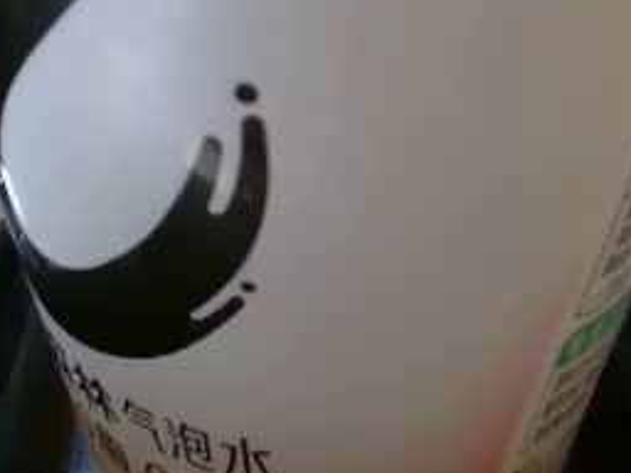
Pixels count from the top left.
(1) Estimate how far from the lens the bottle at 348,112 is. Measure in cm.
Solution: Depth: 5.4 cm.
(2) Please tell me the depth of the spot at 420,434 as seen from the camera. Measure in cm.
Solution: Estimated at 7.1 cm.
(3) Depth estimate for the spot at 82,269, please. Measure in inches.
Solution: Approximately 2.6 in.
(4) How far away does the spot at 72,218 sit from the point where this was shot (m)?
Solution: Its depth is about 0.063 m.
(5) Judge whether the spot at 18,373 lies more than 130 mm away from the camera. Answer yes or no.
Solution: no
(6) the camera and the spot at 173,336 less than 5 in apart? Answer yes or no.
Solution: yes
